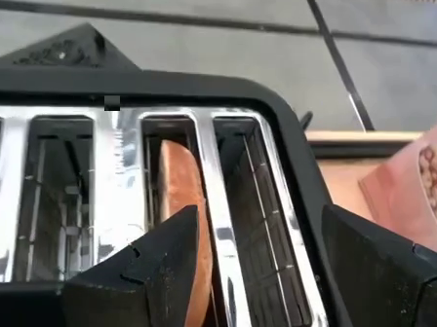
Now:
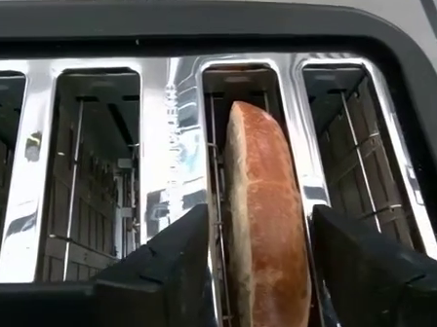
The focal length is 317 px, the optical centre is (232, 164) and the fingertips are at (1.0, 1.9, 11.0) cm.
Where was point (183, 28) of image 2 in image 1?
[127, 88]
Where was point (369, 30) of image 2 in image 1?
[258, 94]
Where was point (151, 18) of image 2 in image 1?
[104, 80]
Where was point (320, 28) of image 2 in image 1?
[225, 92]
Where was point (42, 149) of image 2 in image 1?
[17, 174]
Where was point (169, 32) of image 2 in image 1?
[116, 91]
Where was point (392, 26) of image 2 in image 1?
[273, 93]
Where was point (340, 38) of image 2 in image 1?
[239, 99]
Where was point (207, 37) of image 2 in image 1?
[145, 95]
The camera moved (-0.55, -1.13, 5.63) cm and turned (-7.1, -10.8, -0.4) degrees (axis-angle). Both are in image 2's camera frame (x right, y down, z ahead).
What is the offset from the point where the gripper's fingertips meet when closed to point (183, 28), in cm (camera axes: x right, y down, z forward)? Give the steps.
In image 1: (127, 88)
Lens distortion: small
Without the rotation = (127, 88) rotated by (7.1, 10.8, 0.4) degrees = (188, 49)
Disparity in y = 49 - 28 = 21 px
Pixels from centre = 49 - 164 = -115 px
Depth = (focal length · move down - pixels from centre · move ahead) / disparity = (317 · (-1.13) - (-115) · 5.63) / 21 = (-358.21 - (-647.45)) / 21 = 289.24 / 21 = 13.8 cm
Right of the camera = (x - centre x) · depth / focal length = (183 - 232) · 13.8 / 317 = -2.1 cm
Down from the camera = (y - centre y) · depth / focal length = (28 - 164) · 13.8 / 317 = -5.9 cm
Offset = (right, down, depth) - fingertips = (-2.1, -5.9, 13.8) - (1.0, 1.9, 11.0) = (-3.1, -7.8, 2.8) cm
Is that point where the fingertips would close? no
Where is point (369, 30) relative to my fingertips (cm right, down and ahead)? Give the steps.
In image 1: (258, 94)
Lens distortion: small
Without the rotation = (258, 94) rotated by (7.1, 10.8, 0.4) degrees = (323, 48)
Disparity in x = 323 - 369 = -46 px
Pixels from centre = 323 - 232 = 91 px
Depth = (focal length · move right - pixels from centre · move ahead) / disparity = (317 · (-0.55) - 91 · 5.63) / (-46) = (-174.35 - 512.33) / (-46) = -686.68 / (-46) = 14.9 cm
Right of the camera = (x - centre x) · depth / focal length = (369 - 232) · 14.9 / 317 = 6.4 cm
Down from the camera = (y - centre y) · depth / focal length = (30 - 164) · 14.9 / 317 = -6.3 cm
Offset = (right, down, depth) - fingertips = (6.4, -6.3, 14.9) - (1.0, 1.9, 11.0) = (5.4, -8.2, 3.9) cm
Is that point where the fingertips would close? no
